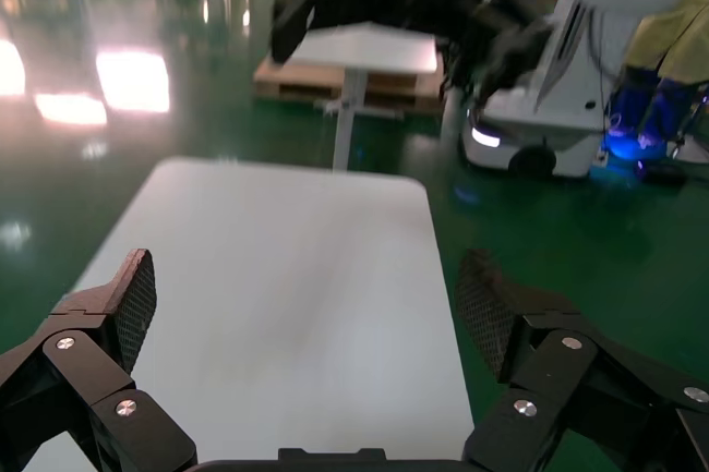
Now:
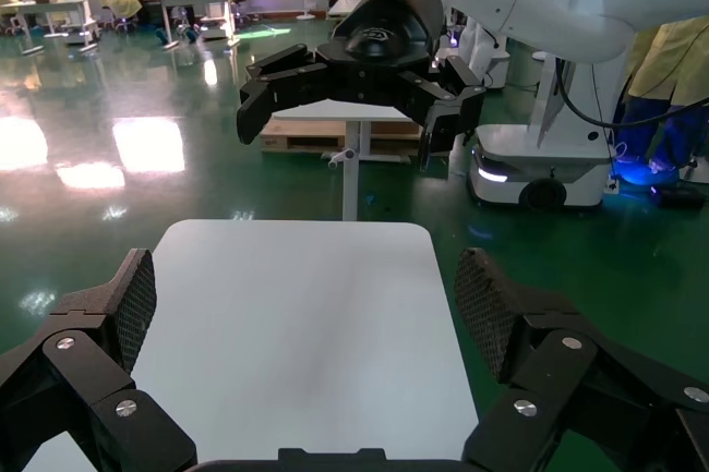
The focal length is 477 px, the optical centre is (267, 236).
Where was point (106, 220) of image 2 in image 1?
[87, 156]
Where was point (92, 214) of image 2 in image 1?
[72, 149]
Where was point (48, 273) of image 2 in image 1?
[25, 207]
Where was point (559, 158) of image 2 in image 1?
[553, 126]
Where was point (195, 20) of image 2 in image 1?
out of view
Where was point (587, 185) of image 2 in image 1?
[577, 156]
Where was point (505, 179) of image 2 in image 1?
[498, 143]
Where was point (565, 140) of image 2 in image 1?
[562, 107]
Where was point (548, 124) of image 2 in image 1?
[547, 90]
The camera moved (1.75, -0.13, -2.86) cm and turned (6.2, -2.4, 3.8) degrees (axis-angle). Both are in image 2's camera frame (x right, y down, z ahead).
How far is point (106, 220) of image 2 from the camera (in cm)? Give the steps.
Same point in image 1: (87, 156)
Lens distortion: small
Corrected for the turn = (87, 156) rotated by (-6.2, 2.4, -3.8) degrees = (108, 220)
Shift in x = 108 - 106 = 2 px, too small to triangulate
Estimated depth ≈ 223.2 cm
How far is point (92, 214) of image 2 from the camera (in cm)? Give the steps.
Same point in image 1: (72, 149)
Lens distortion: small
Corrected for the turn = (72, 149) rotated by (-6.2, 2.4, -3.8) degrees = (94, 214)
Shift in x = 94 - 92 = 2 px, too small to triangulate
Estimated depth ≈ 228.0 cm
